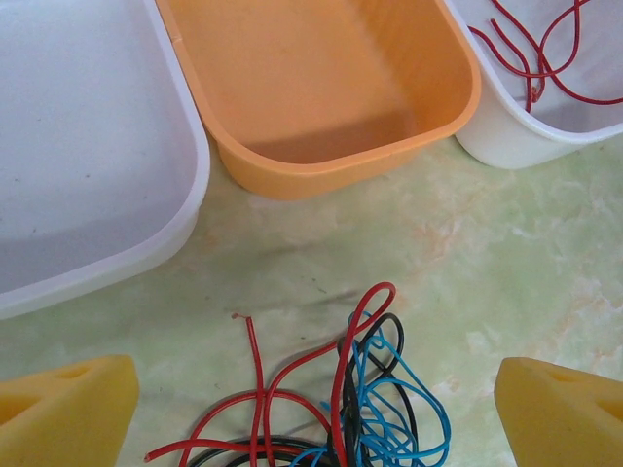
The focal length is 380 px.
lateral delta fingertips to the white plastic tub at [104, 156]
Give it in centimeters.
It's 12.9 cm left.

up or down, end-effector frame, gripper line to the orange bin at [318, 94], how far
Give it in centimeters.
2.6 cm up in the wrist view.

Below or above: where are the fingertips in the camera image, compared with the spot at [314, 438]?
In the camera image, the fingertips are above the spot at [314, 438].

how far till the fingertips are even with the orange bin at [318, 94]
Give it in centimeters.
Roughly 21.6 cm.

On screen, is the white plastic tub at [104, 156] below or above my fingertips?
The white plastic tub at [104, 156] appears above the fingertips in the image.

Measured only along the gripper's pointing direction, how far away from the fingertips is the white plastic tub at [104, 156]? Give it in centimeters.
Close to 15.1 cm.

